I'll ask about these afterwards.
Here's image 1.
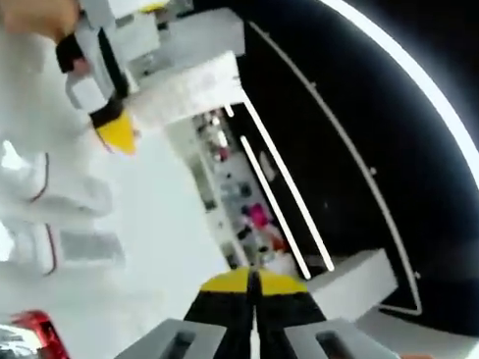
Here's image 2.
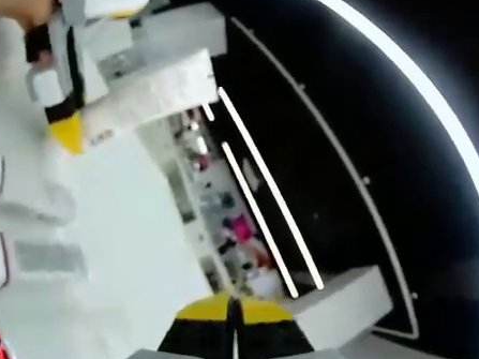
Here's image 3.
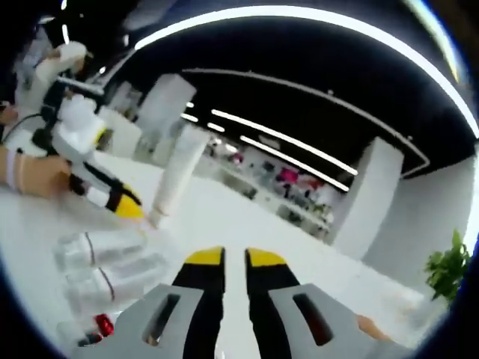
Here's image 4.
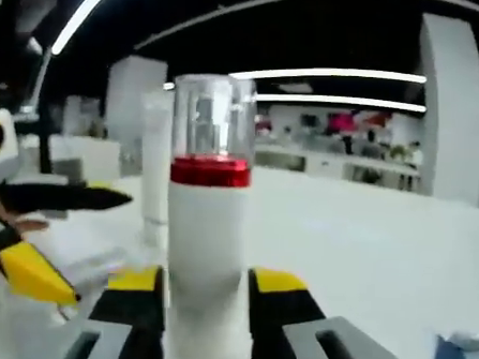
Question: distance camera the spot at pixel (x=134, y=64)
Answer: 395 centimetres

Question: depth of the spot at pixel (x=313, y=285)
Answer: 21 centimetres

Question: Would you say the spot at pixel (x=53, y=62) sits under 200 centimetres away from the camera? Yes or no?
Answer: no

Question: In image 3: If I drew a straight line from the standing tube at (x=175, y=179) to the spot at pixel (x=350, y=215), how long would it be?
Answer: 266 centimetres

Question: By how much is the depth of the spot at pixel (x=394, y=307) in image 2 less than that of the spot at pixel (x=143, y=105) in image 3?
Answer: 133 centimetres

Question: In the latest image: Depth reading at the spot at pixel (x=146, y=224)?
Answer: 27 centimetres

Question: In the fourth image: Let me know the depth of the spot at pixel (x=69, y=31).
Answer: 199 centimetres

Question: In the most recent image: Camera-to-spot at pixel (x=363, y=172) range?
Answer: 372 centimetres

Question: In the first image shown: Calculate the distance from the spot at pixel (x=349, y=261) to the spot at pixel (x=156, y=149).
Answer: 325 centimetres

